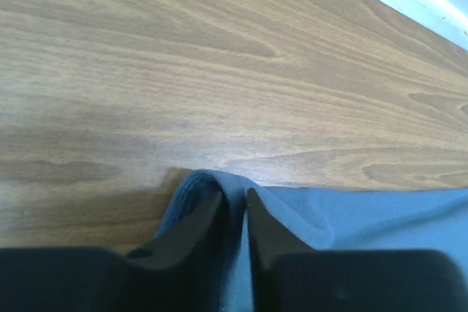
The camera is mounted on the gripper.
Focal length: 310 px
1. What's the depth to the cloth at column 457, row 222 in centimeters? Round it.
The cloth sits 29cm from the camera.
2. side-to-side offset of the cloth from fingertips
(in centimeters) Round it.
Measured left/right from the fingertips, the cloth sits 20cm right.
